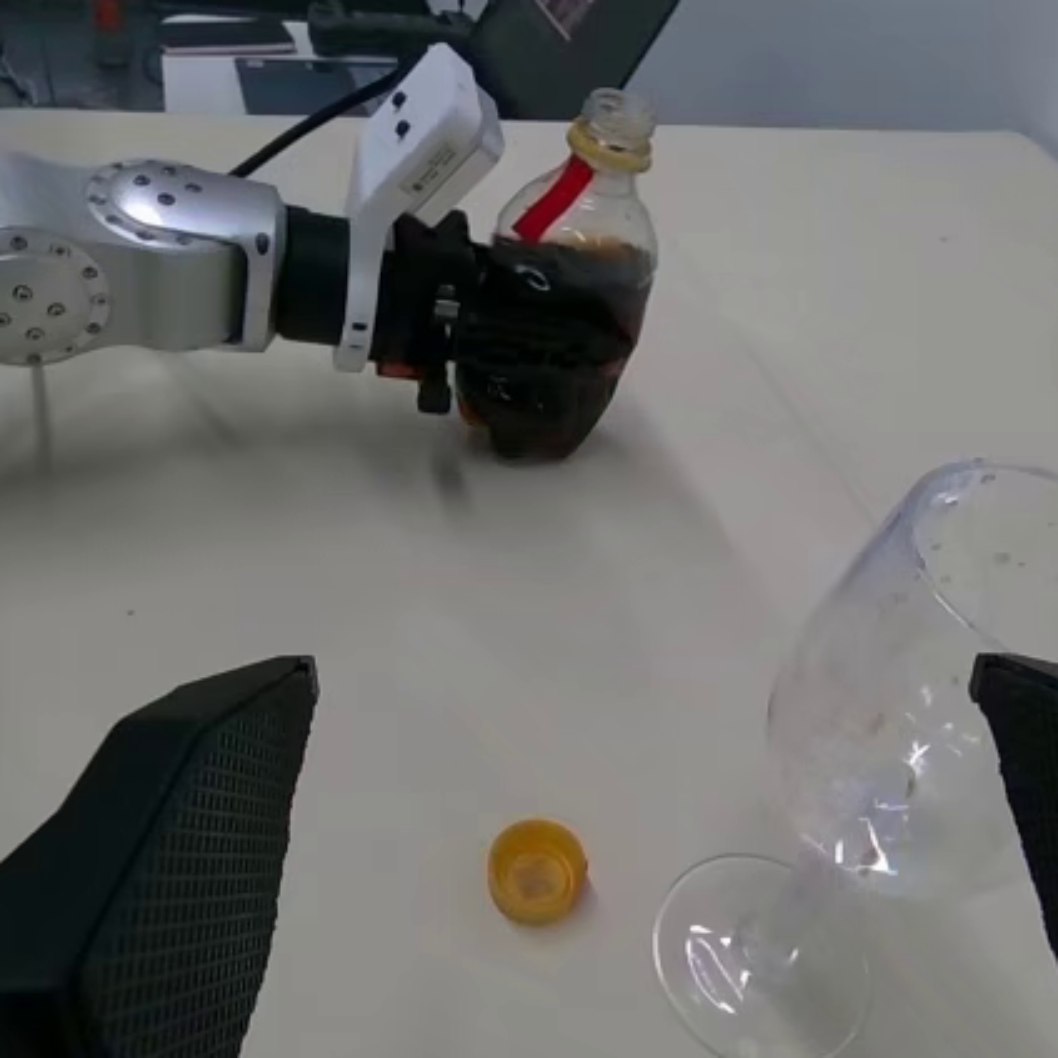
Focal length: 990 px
Would the yellow cap near (539, 856) make it through a 8 cm-wide passage? Reply YES or NO.
YES
If I'm looking through this camera, how far away is the yellow cap near (539, 856)? Roughly is fine. Answer in a sentence.
Its depth is about 32 cm.
